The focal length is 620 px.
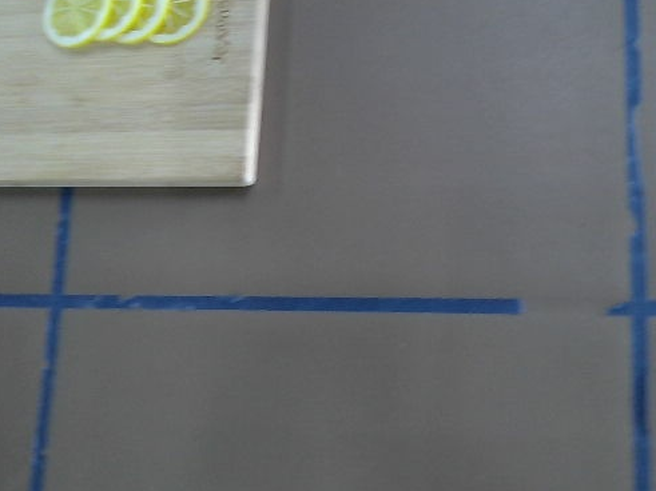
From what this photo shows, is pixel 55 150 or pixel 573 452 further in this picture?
pixel 55 150

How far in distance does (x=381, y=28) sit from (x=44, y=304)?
307 millimetres

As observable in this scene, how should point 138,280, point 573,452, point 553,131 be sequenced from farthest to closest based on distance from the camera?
point 138,280 > point 553,131 > point 573,452

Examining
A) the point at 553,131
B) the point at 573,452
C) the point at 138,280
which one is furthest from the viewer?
the point at 138,280

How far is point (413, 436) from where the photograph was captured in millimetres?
394

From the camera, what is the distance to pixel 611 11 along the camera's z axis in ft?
1.347

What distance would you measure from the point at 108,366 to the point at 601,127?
1.214ft

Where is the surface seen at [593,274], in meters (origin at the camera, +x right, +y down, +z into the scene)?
(0.171, 0.019, 0.390)

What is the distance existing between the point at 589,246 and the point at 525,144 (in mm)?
79

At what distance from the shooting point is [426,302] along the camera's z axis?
404 millimetres

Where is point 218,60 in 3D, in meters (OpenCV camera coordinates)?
(-0.076, -0.130, 0.435)

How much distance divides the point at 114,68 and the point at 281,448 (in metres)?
0.288

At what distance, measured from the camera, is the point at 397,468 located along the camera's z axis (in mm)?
393

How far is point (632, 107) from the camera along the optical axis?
0.400 metres

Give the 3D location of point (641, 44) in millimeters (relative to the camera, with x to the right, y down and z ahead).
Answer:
(211, -136, 404)

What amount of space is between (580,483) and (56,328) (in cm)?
36.1

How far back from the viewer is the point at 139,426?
42.3 centimetres

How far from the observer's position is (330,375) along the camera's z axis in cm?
40.8

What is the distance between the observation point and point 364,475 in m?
0.396

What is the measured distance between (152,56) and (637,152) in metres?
0.338

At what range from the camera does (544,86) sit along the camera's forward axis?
1.349 ft

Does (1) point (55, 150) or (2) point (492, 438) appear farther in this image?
(1) point (55, 150)

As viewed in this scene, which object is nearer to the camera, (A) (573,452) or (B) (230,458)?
(A) (573,452)
